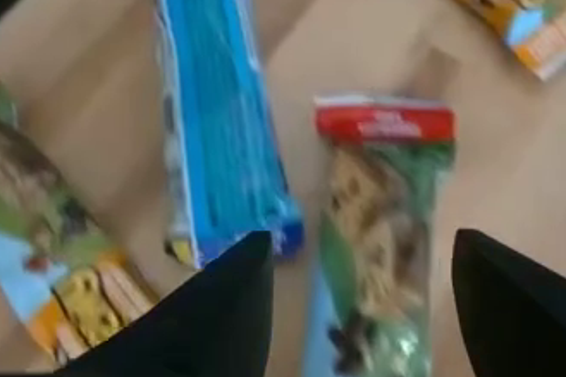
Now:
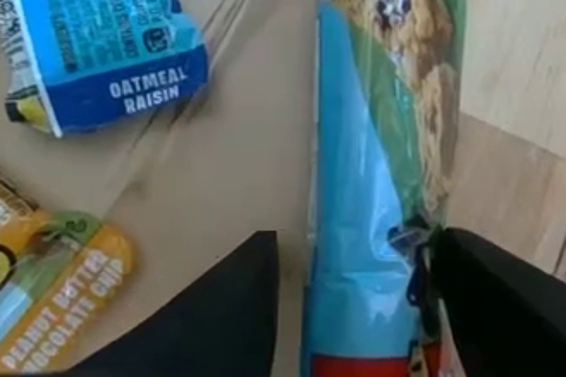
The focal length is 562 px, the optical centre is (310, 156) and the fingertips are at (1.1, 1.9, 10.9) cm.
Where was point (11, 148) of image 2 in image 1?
[163, 273]
